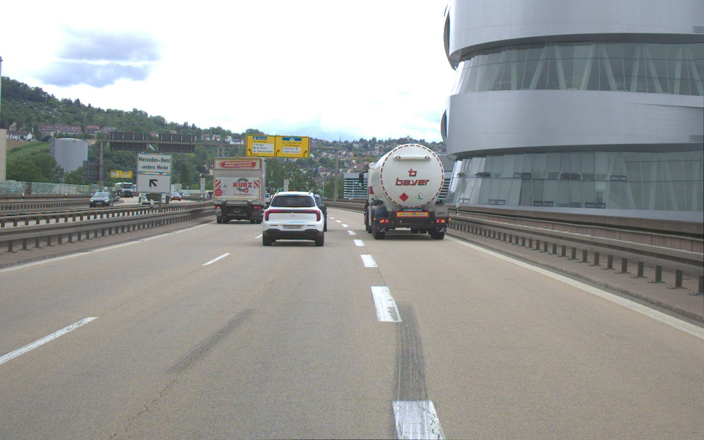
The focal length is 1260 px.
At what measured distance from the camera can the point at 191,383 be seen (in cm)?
1033

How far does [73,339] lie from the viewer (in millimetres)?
13291

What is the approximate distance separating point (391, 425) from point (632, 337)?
20.7 feet

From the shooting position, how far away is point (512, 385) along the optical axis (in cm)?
1042

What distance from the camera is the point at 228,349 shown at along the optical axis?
12571mm

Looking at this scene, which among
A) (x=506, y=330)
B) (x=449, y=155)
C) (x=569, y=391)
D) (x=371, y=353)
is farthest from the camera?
(x=449, y=155)

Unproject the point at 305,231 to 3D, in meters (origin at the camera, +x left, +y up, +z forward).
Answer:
(1.30, -0.47, 36.85)

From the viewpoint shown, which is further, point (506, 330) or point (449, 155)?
point (449, 155)

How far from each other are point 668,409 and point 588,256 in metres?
20.2

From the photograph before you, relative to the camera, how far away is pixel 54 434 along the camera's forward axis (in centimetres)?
802

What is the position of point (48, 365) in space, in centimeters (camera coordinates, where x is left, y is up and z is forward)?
(271, -134, 1132)

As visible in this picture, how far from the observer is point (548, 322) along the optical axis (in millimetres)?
15555

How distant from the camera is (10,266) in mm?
25603

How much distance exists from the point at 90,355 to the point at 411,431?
4.73 meters

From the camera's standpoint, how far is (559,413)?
9139 mm

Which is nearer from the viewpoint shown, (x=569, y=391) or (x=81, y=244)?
(x=569, y=391)

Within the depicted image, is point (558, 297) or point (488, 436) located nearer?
point (488, 436)

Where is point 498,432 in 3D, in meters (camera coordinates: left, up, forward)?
(-0.99, -1.43, 8.36)

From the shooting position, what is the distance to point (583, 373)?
1114 centimetres

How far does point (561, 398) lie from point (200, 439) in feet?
10.4

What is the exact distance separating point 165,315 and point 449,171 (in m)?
27.9

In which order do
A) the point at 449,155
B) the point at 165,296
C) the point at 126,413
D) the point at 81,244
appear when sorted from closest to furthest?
the point at 126,413, the point at 165,296, the point at 81,244, the point at 449,155

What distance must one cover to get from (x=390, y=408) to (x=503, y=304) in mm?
9083
